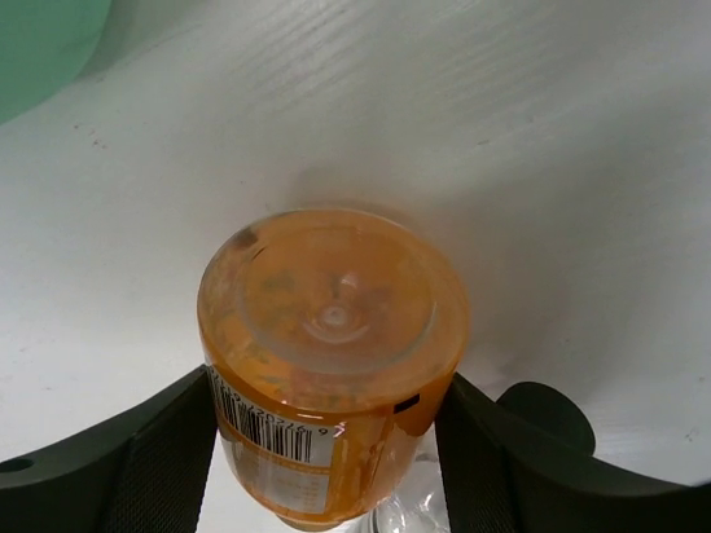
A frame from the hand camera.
### what is distance of the bin at 1,52 to the camera
Maybe 96 mm.

### what is distance of the orange bottle at 330,324 to the camera
Maybe 120 mm.

### left or right to line up w/ the bin at 1,52?
Confirmed: left.

### Give me the side offset to the orange bottle at 330,324, measured from the fingertips.
Just about 2 mm right.

